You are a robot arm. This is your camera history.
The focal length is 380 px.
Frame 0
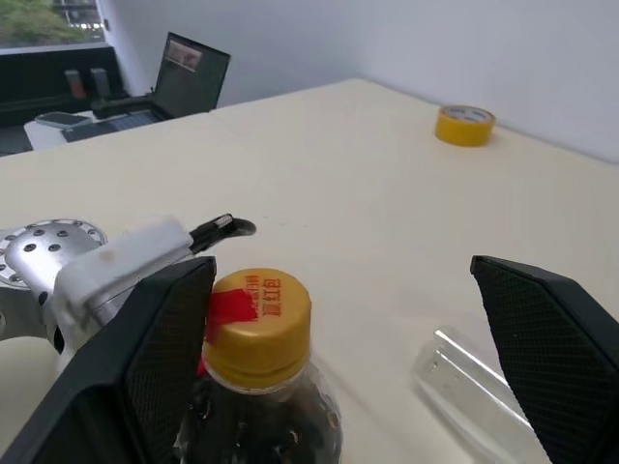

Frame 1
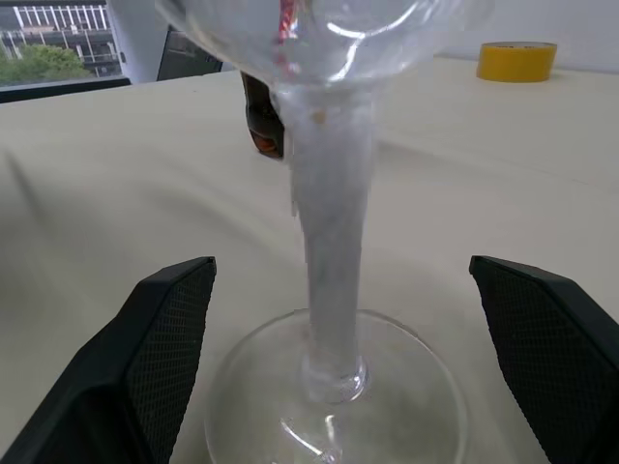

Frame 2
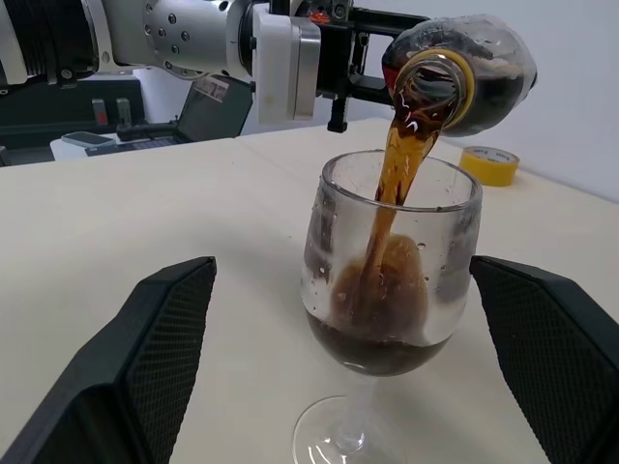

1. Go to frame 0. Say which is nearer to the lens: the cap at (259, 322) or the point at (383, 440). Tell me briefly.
the cap at (259, 322)
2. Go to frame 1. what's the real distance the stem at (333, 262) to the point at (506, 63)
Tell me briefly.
About 493 millimeters.
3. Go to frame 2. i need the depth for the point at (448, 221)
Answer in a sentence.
That's 125 millimeters.
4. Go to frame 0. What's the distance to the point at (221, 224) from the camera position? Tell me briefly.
187 millimeters from the camera.
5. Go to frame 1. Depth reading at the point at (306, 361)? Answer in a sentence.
It's roughly 114 millimeters from the lens.
